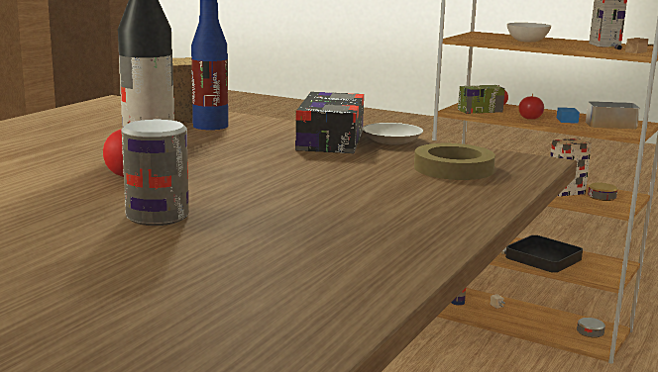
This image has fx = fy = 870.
The depth at the box at (329,123) is 1.3 m.
The depth of the spot at pixel (203,91) is 1.4 m.
The segment joining the spot at pixel (112,73) and the bowl at (392,130) has a length of 1.5 m.
From the lens, the bowl at (392,130) is about 1.4 m away.
The spot at pixel (145,71) sits 1.2 m from the camera.
